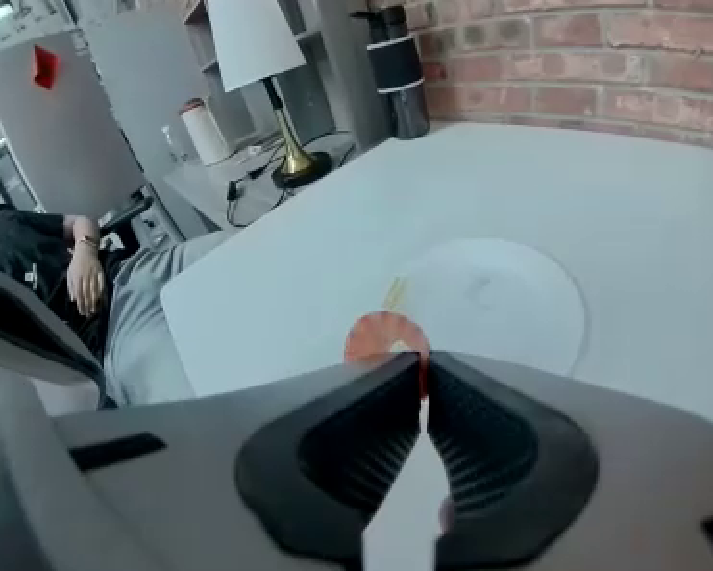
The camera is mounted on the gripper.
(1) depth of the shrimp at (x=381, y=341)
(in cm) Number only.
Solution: 12.5
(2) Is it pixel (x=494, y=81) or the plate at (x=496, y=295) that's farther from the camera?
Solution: pixel (x=494, y=81)
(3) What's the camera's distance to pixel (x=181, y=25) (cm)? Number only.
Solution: 103.1
